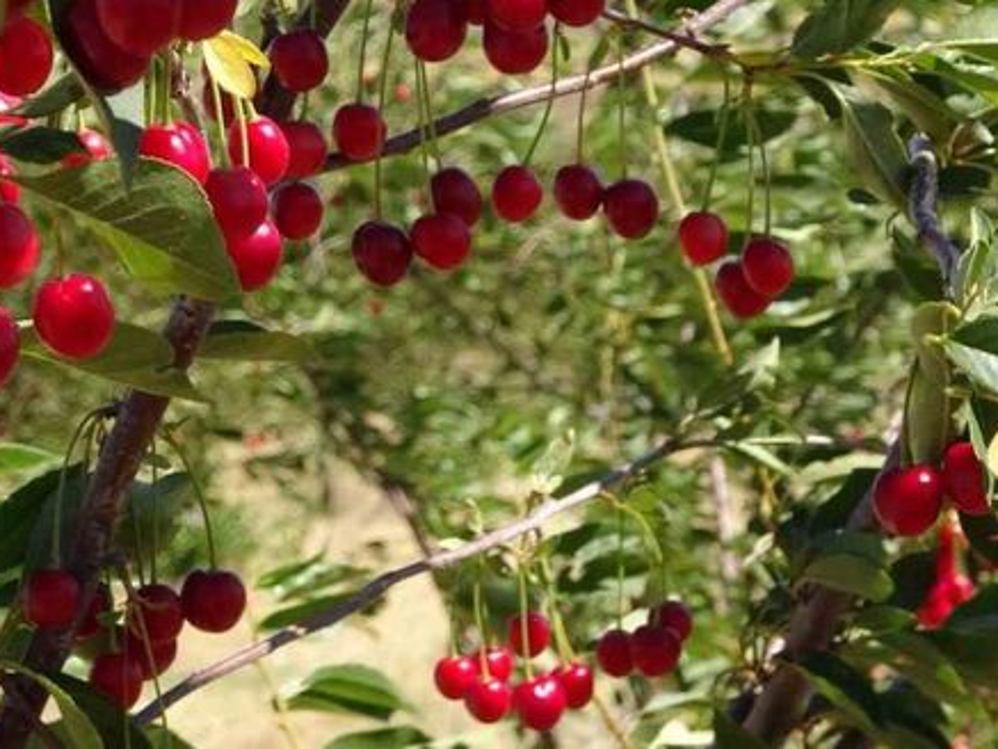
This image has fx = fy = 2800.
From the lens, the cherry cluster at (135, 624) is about 746 mm away.
